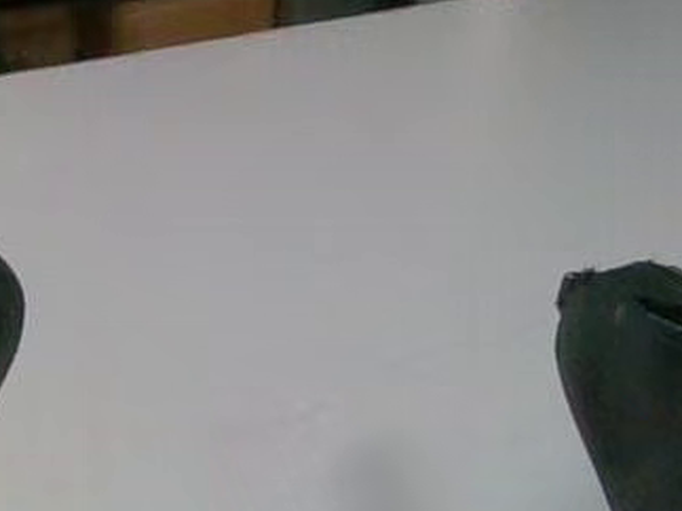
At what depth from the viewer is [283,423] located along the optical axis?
12.18 inches

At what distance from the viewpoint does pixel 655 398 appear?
3.41 inches

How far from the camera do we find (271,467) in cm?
29.0

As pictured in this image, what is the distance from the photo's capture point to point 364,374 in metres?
0.335

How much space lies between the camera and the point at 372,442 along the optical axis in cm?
30.1

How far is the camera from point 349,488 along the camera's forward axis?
0.283 m

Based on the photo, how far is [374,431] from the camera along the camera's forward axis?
307 millimetres
